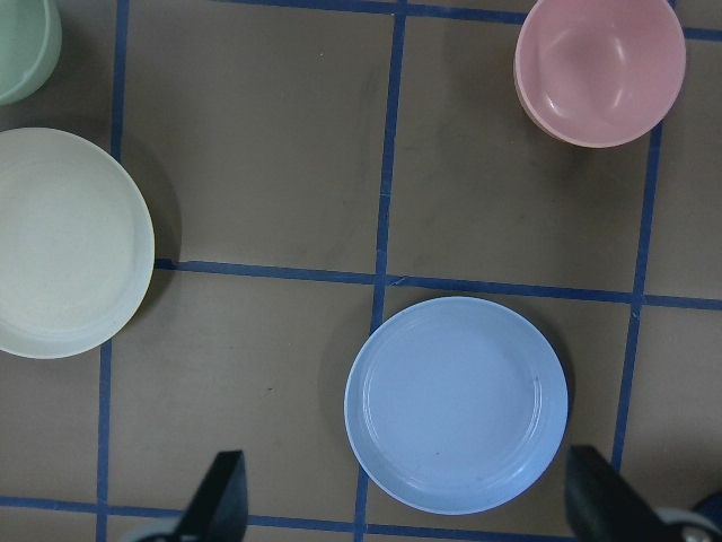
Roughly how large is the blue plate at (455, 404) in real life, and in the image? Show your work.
True size ~ 20.4 cm
Edges: (344, 406), (569, 406)
Apparent size = 569 - 344 = 225 px
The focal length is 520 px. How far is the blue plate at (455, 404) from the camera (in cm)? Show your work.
Depth = focal length * true size / apparent size = 520 * 20.4 / 225 = 47.1 cm
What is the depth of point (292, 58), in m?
0.471
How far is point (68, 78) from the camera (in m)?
0.472
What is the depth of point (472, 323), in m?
0.484
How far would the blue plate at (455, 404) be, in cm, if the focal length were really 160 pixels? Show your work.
Depth = focal length * true size / apparent size = 160 * 20.4 / 225 = 14.5 cm
